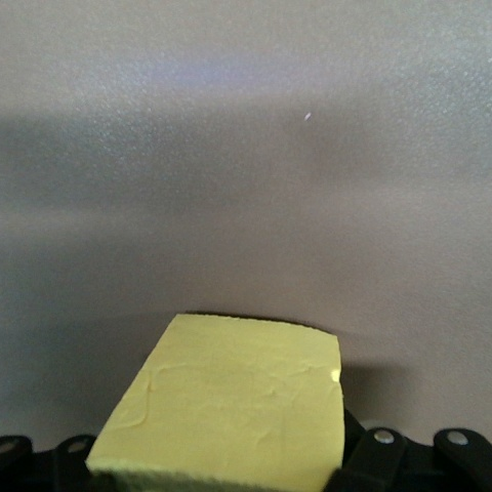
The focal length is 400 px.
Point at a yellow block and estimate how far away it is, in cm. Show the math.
Position in the image: (233, 402)
Opposite edges: (121, 401), (341, 404)
Apparent span = sqrt((341 - 121)^2 + (404 - 401)^2) = 220 px
Actual span ≈ 6.1 cm
Distance from the camera = focal length * actual span / apparent span = 400 * 6.1 / 220 = 11.1 cm
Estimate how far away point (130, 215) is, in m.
0.139
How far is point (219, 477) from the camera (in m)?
0.087
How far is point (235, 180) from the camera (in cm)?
13.1
